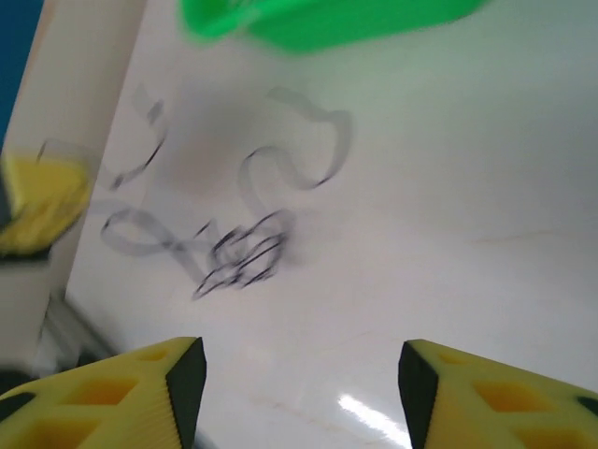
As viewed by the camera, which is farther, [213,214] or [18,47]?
[18,47]

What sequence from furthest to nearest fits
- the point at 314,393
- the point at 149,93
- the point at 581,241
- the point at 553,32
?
the point at 149,93 > the point at 314,393 > the point at 553,32 > the point at 581,241

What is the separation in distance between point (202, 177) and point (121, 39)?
0.45 m

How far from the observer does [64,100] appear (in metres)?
0.63

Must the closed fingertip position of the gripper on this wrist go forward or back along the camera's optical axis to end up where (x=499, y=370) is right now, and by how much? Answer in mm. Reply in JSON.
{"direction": "back", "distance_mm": 21}

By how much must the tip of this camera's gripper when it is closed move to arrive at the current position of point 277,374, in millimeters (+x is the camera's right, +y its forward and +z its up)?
(-16, 188, -82)

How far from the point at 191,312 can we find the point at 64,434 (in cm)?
32.3

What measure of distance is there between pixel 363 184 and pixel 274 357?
0.494 ft

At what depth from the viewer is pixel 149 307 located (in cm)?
42.8

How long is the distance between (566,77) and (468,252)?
106 mm

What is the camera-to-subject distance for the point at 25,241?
0.22 meters

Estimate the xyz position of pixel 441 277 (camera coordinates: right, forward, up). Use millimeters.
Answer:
(85, 216, -31)

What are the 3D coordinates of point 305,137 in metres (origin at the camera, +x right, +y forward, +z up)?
(0.007, 0.314, 0.075)

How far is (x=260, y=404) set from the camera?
0.944 feet

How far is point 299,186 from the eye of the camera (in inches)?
12.06

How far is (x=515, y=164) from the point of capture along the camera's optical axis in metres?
0.20

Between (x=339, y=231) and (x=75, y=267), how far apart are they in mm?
535

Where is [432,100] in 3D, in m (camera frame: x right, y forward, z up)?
(0.089, 0.242, 0.082)

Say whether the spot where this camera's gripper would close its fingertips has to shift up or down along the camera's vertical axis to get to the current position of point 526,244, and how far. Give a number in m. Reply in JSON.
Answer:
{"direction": "up", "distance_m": 0.023}

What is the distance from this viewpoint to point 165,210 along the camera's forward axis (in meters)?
0.45

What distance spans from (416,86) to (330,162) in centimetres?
8.2

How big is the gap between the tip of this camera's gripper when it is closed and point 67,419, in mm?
52

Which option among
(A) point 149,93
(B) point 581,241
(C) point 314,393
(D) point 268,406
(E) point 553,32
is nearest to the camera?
(B) point 581,241

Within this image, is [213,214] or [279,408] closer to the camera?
[279,408]

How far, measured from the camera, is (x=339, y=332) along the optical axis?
9.99 inches

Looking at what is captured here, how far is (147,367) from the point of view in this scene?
7.4 cm
